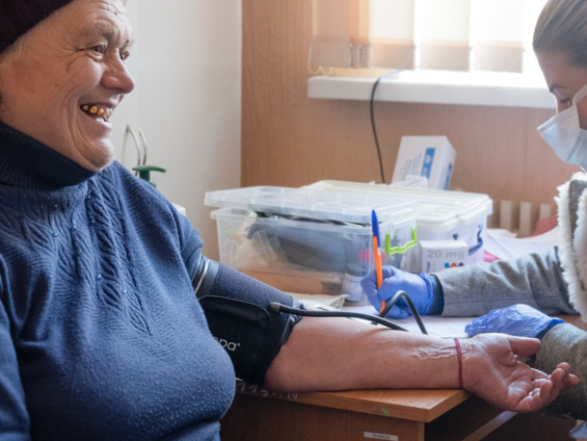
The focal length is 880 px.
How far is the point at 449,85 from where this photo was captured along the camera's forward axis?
2363mm

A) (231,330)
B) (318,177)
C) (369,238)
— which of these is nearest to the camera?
(231,330)

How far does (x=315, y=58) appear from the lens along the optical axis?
2.55 m

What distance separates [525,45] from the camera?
7.43 ft

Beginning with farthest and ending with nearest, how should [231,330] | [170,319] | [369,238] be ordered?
1. [369,238]
2. [231,330]
3. [170,319]

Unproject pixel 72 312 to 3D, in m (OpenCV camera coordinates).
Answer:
(-0.25, 0.11, 1.03)

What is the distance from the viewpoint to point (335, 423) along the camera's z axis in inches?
51.5

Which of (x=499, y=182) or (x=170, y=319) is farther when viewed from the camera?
(x=499, y=182)

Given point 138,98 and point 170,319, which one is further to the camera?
point 138,98

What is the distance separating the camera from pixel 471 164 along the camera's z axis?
2.46 m

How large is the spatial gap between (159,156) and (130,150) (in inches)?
6.9

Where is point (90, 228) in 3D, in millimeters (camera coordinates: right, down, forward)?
(-255, 10, 1146)

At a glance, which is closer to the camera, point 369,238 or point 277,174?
point 369,238

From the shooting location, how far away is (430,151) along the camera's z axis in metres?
2.38

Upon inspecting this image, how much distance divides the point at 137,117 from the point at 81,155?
3.86ft

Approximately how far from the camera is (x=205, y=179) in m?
2.62

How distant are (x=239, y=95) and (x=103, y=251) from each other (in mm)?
1687

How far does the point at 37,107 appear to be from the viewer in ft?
3.52

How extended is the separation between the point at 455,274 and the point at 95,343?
2.79 ft

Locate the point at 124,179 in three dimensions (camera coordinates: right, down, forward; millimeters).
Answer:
(-236, -57, 1268)

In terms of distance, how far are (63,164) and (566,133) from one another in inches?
31.0

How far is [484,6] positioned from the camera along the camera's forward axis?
7.54 ft

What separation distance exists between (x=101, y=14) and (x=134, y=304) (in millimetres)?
357
